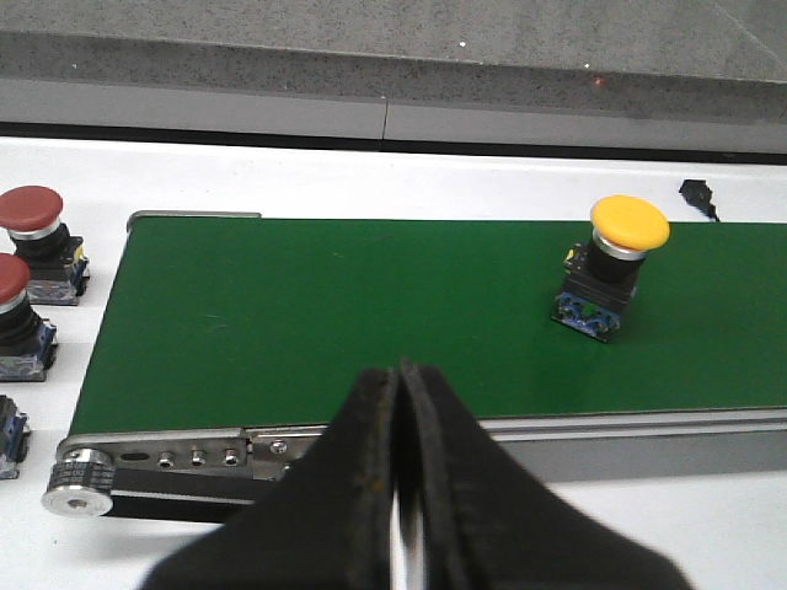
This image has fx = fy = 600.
how wide is the yellow button at [630, 221], more than 0.7 in? Write 1 for yes and 0 for no.
Answer:
1
If I drew a straight line from the red button at [28, 208] to the yellow button at [630, 221], how long would it be in inches? Number only.
Answer:
13.4
